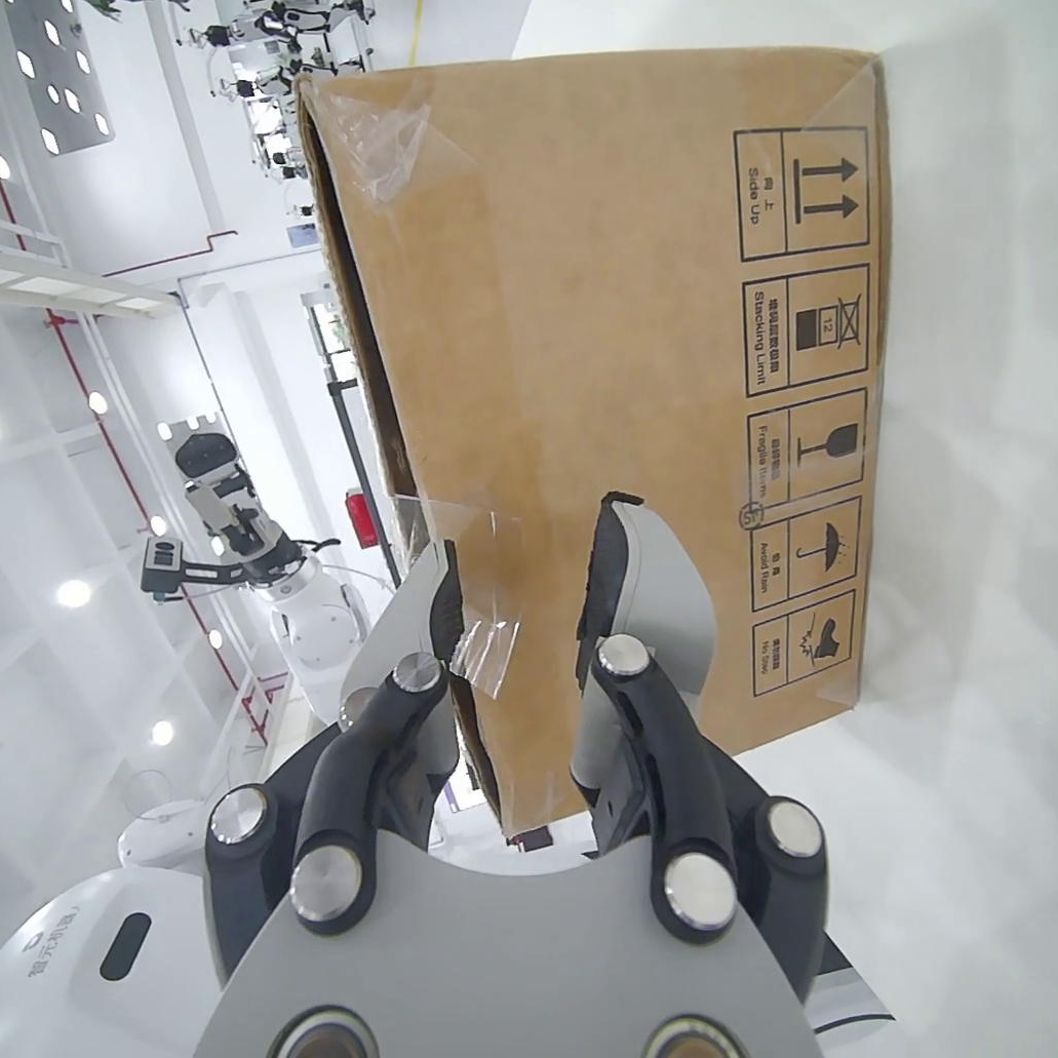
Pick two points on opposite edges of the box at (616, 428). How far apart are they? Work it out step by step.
Actual span ≈ 17.5 cm
Opposite edges: (384, 461), (878, 391)
Apparent span = √((878 − 384)² + (461 − 391)²) = 499 px
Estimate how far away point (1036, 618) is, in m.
0.138
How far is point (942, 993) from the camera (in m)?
0.203
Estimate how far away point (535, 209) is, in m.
0.130
